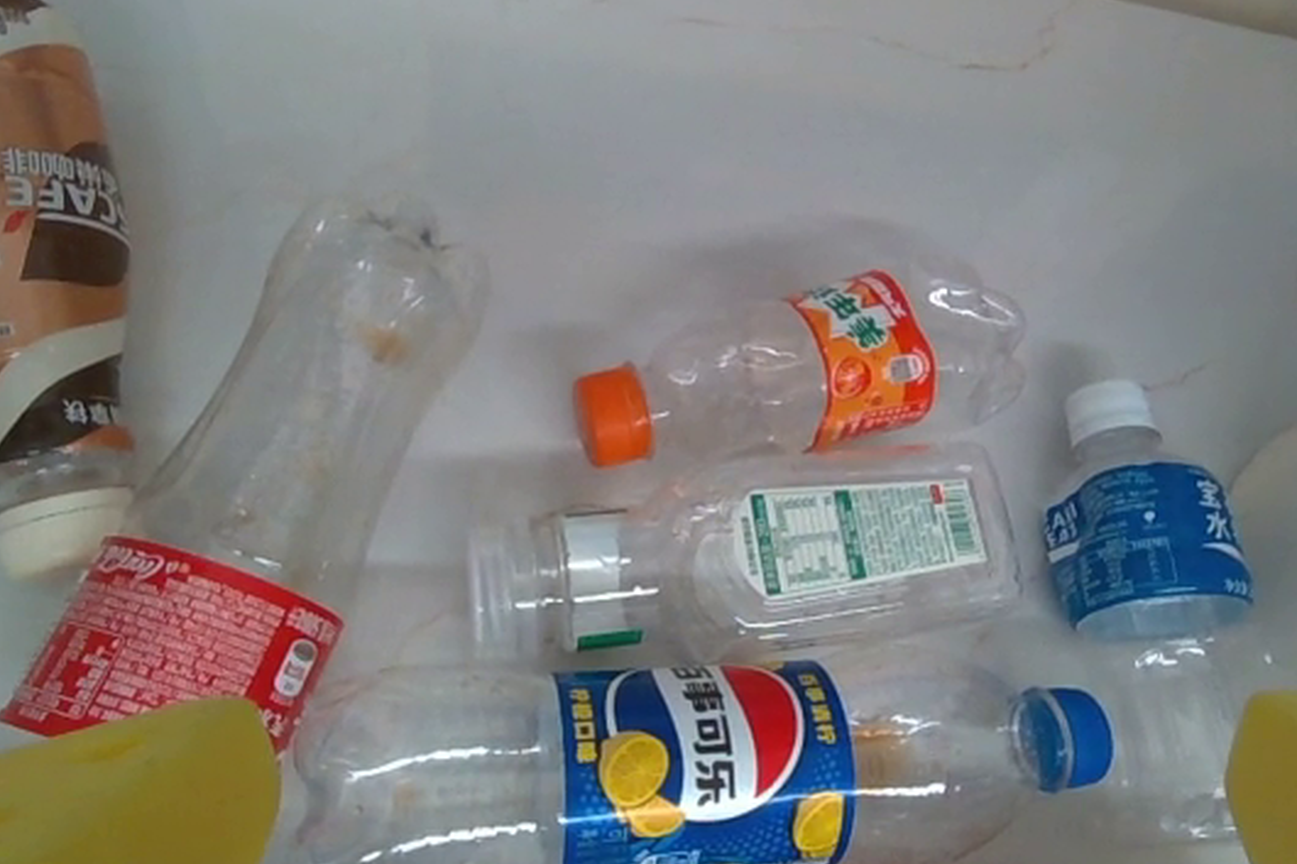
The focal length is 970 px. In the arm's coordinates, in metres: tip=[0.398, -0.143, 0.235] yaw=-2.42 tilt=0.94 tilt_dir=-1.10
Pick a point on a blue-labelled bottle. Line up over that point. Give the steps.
Blue-labelled bottle: pixel (706, 777)
Going straight down, the gripper lands at: (540, 806)
Gap right in the picture ~ 0.041 m
Gap up in the picture ~ 0.007 m
Picture right, in the arm's axes = (cos(yaw), sin(yaw)) = (cos(-2.42), sin(-2.42)) = (-0.751, -0.661)
Picture up, in the arm's axes = (-sin(yaw), cos(yaw)) = (0.661, -0.751)
Move = gap right * picture right + gap up * picture up = 0.041 * (-0.751, -0.661) + 0.007 * (0.661, -0.751) = (-0.026, -0.032) m
Goal = tip + move = (0.398, -0.143) + (-0.026, -0.032) = (0.372, -0.175) m
Length of the move = sqrt((-0.026)**2 + (-0.032)**2) = 0.041 m
Already lined up (within 0.02 m)? 0.041 >= 0.02, so no
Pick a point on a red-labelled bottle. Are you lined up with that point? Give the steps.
Red-labelled bottle: pixel (248, 510)
Going straight down, the gripper lands at: (540, 806)
Gap right in the picture ~ -0.077 m
Gap up in the picture ~ 0.067 m
Picture right, in the arm's axes = (cos(yaw), sin(yaw)) = (cos(-2.42), sin(-2.42)) = (-0.751, -0.661)
Picture up, in the arm's axes = (-sin(yaw), cos(yaw)) = (0.661, -0.751)
Move = gap right * picture right + gap up * picture up = -0.077 * (-0.751, -0.661) + 0.067 * (0.661, -0.751) = (0.102, 0.001) m
Goal = tip + move = (0.398, -0.143) + (0.102, 0.001) = (0.500, -0.142) m
Length of the move = sqrt(0.102**2 + 0.001**2) = 0.102 m
Lined up (within 0.02 m)? 0.102 >= 0.02, so no
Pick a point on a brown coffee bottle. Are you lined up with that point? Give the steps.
Brown coffee bottle: pixel (37, 268)
Going straight down, the gripper lands at: (540, 806)
Gap right in the picture ~ -0.142 m
Gap up in the picture ~ 0.130 m
Picture right, in the arm's axes = (cos(yaw), sin(yaw)) = (cos(-2.42), sin(-2.42)) = (-0.751, -0.661)
Picture up, in the arm's axes = (-sin(yaw), cos(yaw)) = (0.661, -0.751)
Move = gap right * picture right + gap up * picture up = -0.142 * (-0.751, -0.661) + 0.130 * (0.661, -0.751) = (0.193, -0.004) m
Goal = tip + move = (0.398, -0.143) + (0.193, -0.004) = (0.591, -0.147) m
Length of the move = sqrt(0.193**2 + (-0.004)**2) = 0.193 m
Lined up (within 0.02 m)? 0.193 >= 0.02, so no
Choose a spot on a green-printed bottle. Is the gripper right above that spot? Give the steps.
Green-printed bottle: pixel (759, 556)
Going straight down, the gripper lands at: (540, 806)
Gap right in the picture ~ 0.056 m
Gap up in the picture ~ 0.065 m
Picture right, in the arm's axes = (cos(yaw), sin(yaw)) = (cos(-2.42), sin(-2.42)) = (-0.751, -0.661)
Picture up, in the arm's axes = (-sin(yaw), cos(yaw)) = (0.661, -0.751)
Move = gap right * picture right + gap up * picture up = 0.056 * (-0.751, -0.661) + 0.065 * (0.661, -0.751) = (0.001, -0.086) m
Goal = tip + move = (0.398, -0.143) + (0.001, -0.086) = (0.399, -0.229) m
Length of the move = sqrt(0.001**2 + (-0.086)**2) = 0.086 m
Lined up (within 0.02 m)? 0.086 >= 0.02, so no
